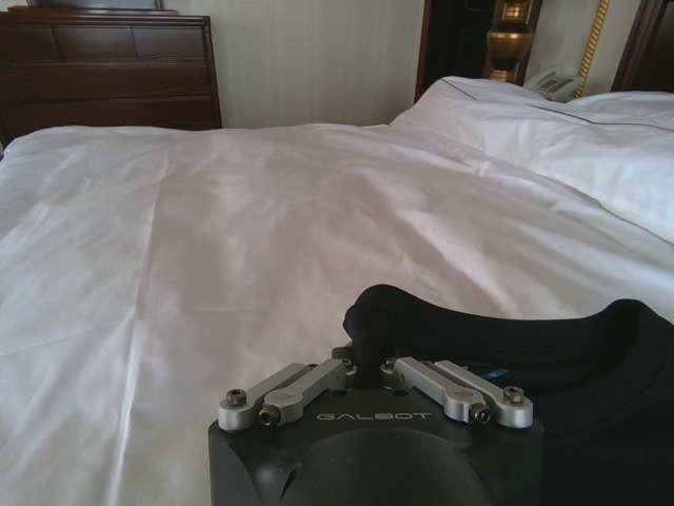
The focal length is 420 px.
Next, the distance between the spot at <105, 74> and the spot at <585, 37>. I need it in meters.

~2.36 metres

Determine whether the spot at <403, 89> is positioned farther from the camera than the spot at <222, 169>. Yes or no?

yes

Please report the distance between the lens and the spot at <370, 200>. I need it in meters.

~0.71 metres

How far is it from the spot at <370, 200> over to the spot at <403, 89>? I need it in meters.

~2.86 metres

